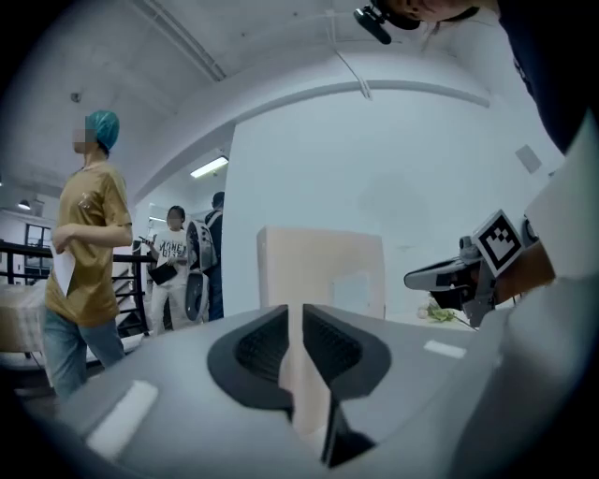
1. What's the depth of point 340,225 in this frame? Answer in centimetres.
63.2 centimetres
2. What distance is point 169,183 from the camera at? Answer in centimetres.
296.4 centimetres
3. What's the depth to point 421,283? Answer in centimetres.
16.0 centimetres
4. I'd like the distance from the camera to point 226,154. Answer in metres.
2.537 metres
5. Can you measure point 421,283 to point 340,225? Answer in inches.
19.2 inches
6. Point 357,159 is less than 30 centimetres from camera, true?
no
